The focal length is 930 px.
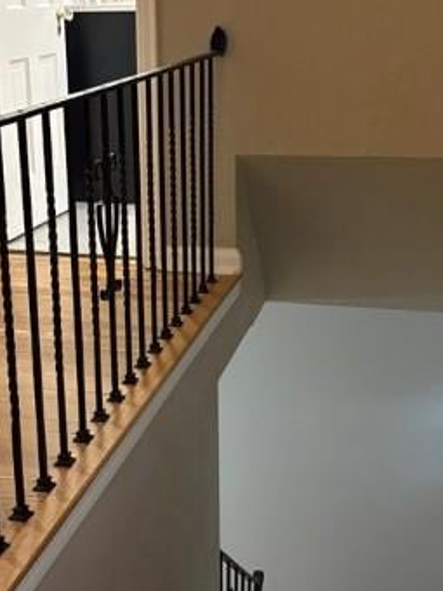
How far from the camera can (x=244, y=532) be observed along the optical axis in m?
6.64

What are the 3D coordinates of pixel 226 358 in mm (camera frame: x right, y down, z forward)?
(15, 234, 3536)

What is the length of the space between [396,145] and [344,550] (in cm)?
381

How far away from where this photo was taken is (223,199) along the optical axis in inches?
139

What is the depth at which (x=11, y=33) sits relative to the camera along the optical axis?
3.77 metres

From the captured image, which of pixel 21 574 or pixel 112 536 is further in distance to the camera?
pixel 112 536

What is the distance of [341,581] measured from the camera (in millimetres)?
6542

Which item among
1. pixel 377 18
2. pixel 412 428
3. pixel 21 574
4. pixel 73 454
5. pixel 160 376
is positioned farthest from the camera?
pixel 412 428

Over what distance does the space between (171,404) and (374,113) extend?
131cm

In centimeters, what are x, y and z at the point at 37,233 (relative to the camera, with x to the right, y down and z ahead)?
(-85, -29, 423)

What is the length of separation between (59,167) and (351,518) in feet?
10.7

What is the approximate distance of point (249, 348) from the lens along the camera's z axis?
241 inches

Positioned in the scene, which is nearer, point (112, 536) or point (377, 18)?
point (112, 536)

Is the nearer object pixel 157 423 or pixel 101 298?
pixel 157 423

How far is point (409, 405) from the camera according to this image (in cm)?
604

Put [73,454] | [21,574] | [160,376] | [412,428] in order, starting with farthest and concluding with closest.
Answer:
[412,428] > [160,376] > [73,454] > [21,574]

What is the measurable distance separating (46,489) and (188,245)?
138cm

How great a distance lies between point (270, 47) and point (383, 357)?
304 centimetres

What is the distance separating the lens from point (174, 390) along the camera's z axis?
2865 millimetres

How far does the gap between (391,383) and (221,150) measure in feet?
9.69

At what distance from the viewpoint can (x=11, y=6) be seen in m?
3.77

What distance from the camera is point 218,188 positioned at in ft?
11.6

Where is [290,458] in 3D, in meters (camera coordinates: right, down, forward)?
(0.45, 1.06, 6.34)
